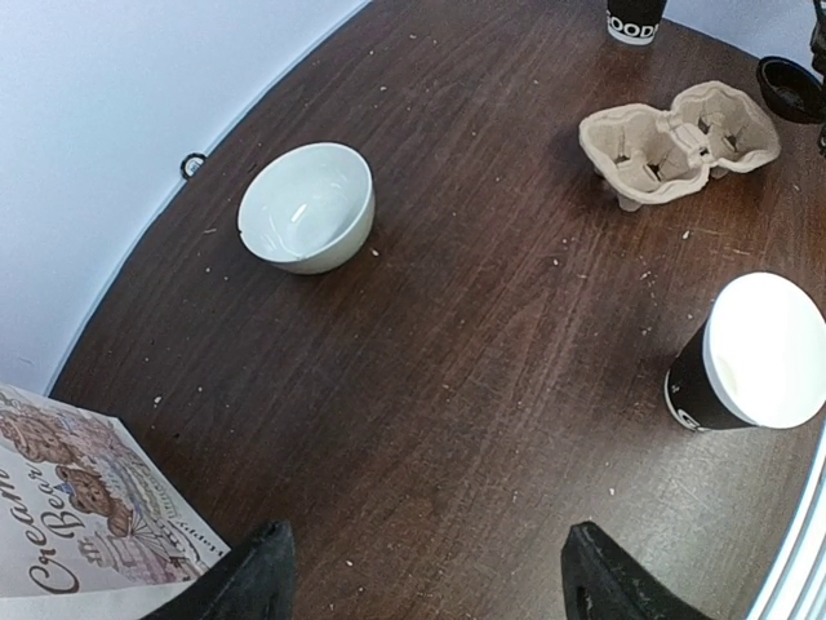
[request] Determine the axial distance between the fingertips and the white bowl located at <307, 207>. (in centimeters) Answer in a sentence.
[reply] The approach-axis offset between the TCP and the white bowl located at <307, 207> is 31.7cm.
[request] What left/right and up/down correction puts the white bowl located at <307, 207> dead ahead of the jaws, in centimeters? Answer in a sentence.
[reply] Before approaching the white bowl located at <307, 207>, the arm must first move 10.9cm left and 2.8cm up.
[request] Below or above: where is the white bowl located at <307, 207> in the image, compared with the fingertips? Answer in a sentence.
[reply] In the image, the white bowl located at <307, 207> is above the fingertips.
